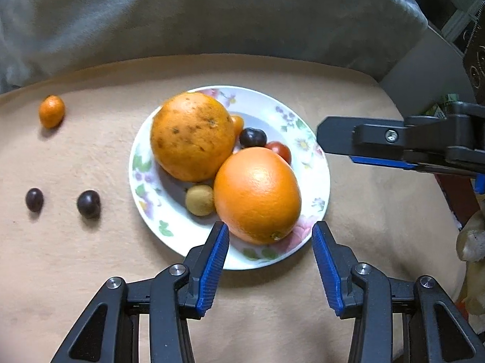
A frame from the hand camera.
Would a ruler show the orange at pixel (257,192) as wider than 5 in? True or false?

false

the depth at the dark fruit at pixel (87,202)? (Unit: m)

~0.136 m

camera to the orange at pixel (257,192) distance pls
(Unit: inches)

~5.6 in

